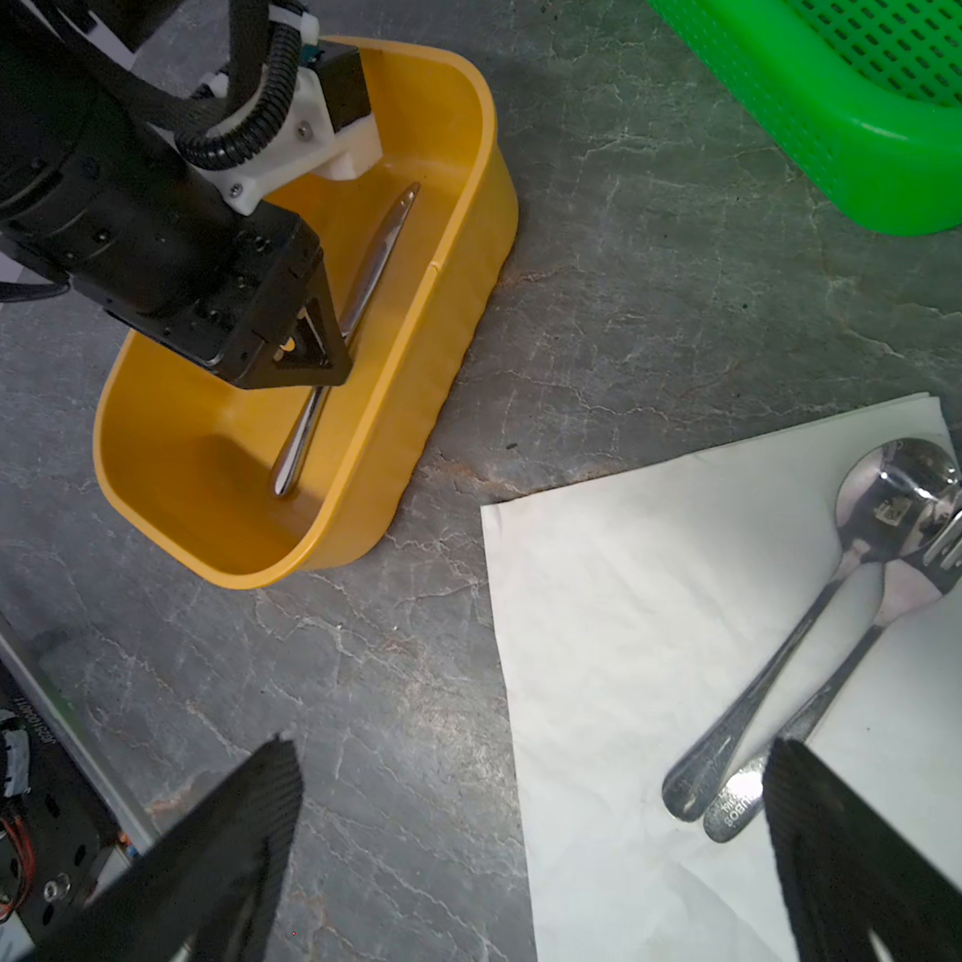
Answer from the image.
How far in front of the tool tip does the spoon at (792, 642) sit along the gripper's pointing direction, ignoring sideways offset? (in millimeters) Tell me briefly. 97 mm ahead.
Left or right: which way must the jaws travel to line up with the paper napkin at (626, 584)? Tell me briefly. Should be right.
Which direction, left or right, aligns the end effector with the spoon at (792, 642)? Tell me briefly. Right, no doubt.
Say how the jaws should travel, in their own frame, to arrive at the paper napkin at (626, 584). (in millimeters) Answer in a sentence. You'd move 45 mm right, 63 mm down and 127 mm forward.
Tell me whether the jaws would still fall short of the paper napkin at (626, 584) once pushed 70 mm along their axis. Yes.
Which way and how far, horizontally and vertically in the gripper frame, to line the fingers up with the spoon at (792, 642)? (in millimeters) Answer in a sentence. To center the spoon at (792, 642) on the tool axis, the gripper moves 105 mm right and 66 mm down.
